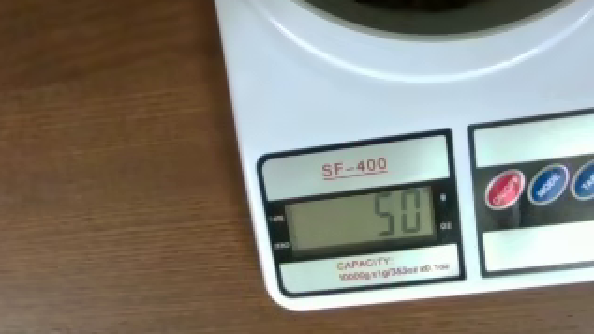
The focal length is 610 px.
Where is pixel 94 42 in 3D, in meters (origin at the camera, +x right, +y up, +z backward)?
(-0.081, 0.050, -0.243)

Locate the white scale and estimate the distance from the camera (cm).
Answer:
[450,162], 21.0 cm

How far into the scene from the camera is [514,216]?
21.2 centimetres

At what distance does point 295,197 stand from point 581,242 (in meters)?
0.101

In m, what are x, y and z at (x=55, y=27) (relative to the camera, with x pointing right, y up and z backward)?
(-0.097, 0.056, -0.245)

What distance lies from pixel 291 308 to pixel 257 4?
11.1cm

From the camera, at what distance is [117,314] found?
10.09 inches

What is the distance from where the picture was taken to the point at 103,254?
254 mm

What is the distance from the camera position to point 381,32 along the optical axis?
14.4cm

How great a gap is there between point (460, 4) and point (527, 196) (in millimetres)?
72

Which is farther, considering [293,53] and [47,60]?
[47,60]

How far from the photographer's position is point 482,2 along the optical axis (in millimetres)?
177

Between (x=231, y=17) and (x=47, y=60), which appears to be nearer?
(x=231, y=17)

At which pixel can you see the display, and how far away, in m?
[353,222], 0.219 m

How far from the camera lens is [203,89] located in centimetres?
24.0

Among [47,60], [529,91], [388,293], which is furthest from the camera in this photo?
[47,60]

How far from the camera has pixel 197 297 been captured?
0.822ft

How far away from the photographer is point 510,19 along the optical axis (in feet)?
0.471

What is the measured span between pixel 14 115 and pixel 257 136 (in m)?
0.110
